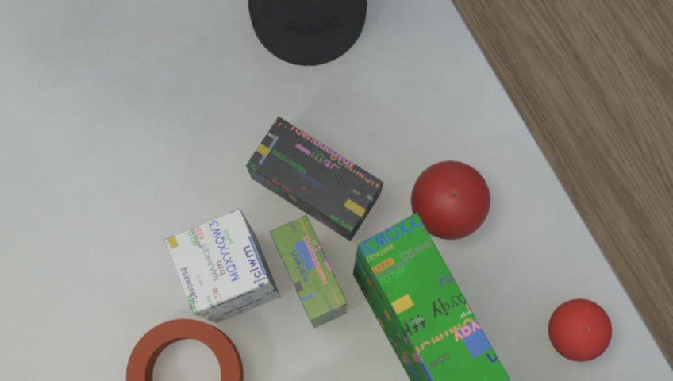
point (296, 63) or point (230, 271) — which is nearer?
point (230, 271)

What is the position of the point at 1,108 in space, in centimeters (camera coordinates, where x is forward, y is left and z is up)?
(119.5, 36.2, 8.9)

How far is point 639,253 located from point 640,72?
32.0 cm

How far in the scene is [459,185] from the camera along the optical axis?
1.106 meters

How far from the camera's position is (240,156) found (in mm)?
1187

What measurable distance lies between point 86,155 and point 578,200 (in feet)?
3.272

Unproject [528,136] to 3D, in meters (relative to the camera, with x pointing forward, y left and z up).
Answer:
(1.190, -0.208, 0.059)

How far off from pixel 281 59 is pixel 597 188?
2.913ft

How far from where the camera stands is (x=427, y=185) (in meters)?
1.114

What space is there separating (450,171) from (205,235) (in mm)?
274

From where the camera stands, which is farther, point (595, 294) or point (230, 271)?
point (595, 294)

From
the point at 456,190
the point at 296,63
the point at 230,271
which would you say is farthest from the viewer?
the point at 296,63

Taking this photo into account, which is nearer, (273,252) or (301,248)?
(301,248)

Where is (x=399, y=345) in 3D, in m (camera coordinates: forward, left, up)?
(1.029, -0.059, -0.145)

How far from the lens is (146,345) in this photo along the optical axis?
1.106m

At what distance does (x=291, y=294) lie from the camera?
116.3cm

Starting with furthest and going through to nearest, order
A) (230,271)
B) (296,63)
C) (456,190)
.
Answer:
(296,63) → (456,190) → (230,271)

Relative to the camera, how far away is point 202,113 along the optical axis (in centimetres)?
119.4

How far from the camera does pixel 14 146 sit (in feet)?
3.899

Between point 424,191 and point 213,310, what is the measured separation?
0.251 m

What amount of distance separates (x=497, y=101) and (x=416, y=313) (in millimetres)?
390

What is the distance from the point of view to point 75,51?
1.206m

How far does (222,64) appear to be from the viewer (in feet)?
3.947
